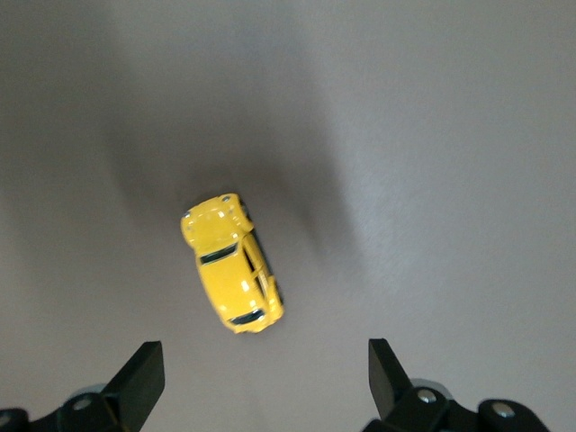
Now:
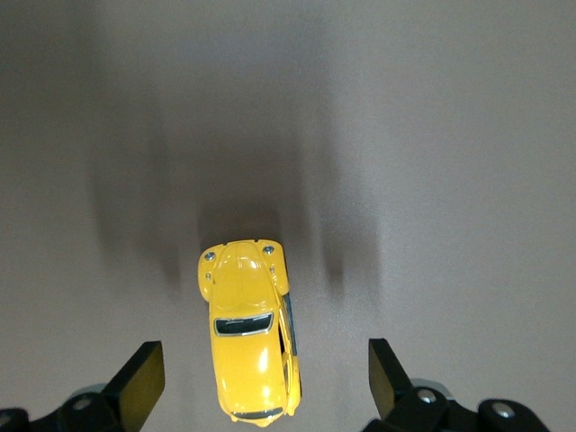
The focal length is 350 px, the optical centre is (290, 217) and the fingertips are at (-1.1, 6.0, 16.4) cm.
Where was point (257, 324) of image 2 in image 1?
[227, 251]
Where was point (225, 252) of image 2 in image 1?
[198, 209]
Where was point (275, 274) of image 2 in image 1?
[234, 215]
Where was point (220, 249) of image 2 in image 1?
[195, 208]
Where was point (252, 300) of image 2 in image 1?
[221, 236]
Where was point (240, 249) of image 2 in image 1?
[208, 204]
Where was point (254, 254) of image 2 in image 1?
[217, 205]
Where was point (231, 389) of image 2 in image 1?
[221, 301]
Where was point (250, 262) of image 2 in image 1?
[216, 211]
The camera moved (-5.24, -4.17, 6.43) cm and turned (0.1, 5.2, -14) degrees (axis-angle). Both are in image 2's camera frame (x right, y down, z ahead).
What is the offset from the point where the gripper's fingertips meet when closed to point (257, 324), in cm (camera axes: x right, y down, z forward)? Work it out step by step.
Same point in image 1: (227, 251)
Lens distortion: small
Corrected for the turn = (227, 251) rotated by (-0.1, -5.2, 14) degrees = (187, 232)
Parallax in y = 232 - 324 = -92 px
Pixels from centre = 232 - 217 = 15 px
Depth = (focal length · move down - pixels from centre · move ahead) / parallax = (350 · (-4.17) - 15 · 6.43) / (-92) = (-1459.5 - 96.45) / (-92) = -1555.95 / (-92) = 16.9 cm
Right of the camera = (x - centre x) · depth / focal length = (257 - 290) · 16.9 / 350 = -1.6 cm
Down from the camera = (y - centre y) · depth / focal length = (324 - 217) · 16.9 / 350 = 5.2 cm
Offset = (right, down, depth) - fingertips = (-1.6, 5.2, 16.9) - (-1.1, 6.0, 16.4) = (-0.5, -0.8, 0.5) cm
Would the fingertips close on that exact spot? maybe
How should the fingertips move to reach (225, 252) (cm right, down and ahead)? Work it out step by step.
Same point in image 1: (198, 209)
Lens distortion: small
Corrected for the turn = (198, 209) rotated by (-0.1, -5.2, 14) degrees = (168, 183)
Parallax in y = 183 - 252 = -69 px
Pixels from centre = 183 - 217 = -34 px
Depth = (focal length · move down - pixels from centre · move ahead) / parallax = (350 · (-4.17) - (-34) · 6.43) / (-69) = (-1459.5 - (-218.62)) / (-69) = -1240.88 / (-69) = 18.0 cm
Right of the camera = (x - centre x) · depth / focal length = (225 - 290) · 18.0 / 350 = -3.3 cm
Down from the camera = (y - centre y) · depth / focal length = (252 - 217) · 18.0 / 350 = 1.8 cm
Offset = (right, down, depth) - fingertips = (-3.3, 1.8, 18.0) - (-1.1, 6.0, 16.4) = (-2.2, -4.2, 1.6) cm
Would the fingertips close on that exact spot? no
